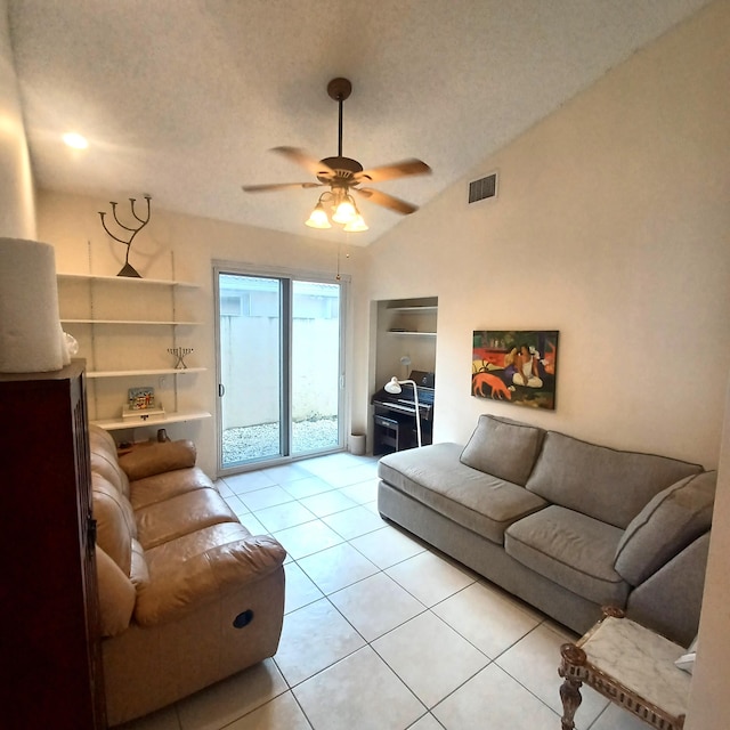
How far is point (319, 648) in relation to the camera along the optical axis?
2004 mm

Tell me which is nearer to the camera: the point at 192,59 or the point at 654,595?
the point at 654,595

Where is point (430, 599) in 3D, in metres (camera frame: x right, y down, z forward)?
(0.41, 1.45, 2.38)

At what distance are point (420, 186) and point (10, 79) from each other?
288cm

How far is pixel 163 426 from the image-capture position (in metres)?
3.75

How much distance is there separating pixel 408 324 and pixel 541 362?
7.29 ft

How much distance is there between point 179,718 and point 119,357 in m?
2.81

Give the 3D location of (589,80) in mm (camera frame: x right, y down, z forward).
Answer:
(1520, -1929, 2607)

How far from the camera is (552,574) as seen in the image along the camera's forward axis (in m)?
2.11

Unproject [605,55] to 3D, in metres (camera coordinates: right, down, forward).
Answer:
(1.51, -1.95, 2.42)

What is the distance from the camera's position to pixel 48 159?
2.76m

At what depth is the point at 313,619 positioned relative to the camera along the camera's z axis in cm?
220

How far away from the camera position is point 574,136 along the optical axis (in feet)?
9.11

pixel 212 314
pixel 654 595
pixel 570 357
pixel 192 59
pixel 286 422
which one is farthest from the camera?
pixel 286 422

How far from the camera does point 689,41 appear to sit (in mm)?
2240

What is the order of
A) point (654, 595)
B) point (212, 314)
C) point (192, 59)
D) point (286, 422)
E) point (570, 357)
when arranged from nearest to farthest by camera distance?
point (654, 595) < point (192, 59) < point (570, 357) < point (212, 314) < point (286, 422)

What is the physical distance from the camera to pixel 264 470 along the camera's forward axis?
14.5ft

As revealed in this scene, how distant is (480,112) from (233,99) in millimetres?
1705

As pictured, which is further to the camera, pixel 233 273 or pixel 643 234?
pixel 233 273

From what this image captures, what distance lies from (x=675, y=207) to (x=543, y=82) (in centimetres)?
118

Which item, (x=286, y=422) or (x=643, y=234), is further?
(x=286, y=422)

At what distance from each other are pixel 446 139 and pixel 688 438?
268cm

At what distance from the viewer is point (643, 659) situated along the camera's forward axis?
1.48m
